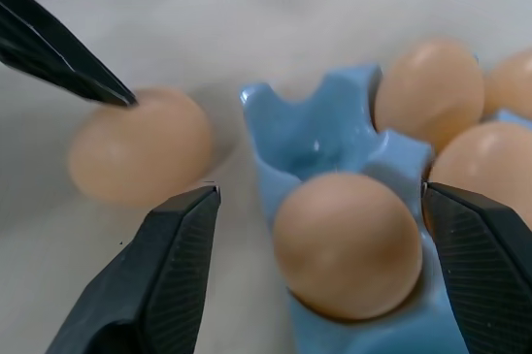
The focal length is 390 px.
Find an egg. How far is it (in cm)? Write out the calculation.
Position in the image: (346, 235)
Endpoints: (337, 173), (357, 319)
Apparent size = sqrt((357 - 337)^2 + (319 - 173)^2) = 147 px
Actual size: about 3.7 cm
Distance = focal length * actual size / apparent size = 390 * 3.7 / 147 = 9.8 cm
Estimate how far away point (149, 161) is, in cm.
12.8
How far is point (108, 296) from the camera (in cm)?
5.9
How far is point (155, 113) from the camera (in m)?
0.129
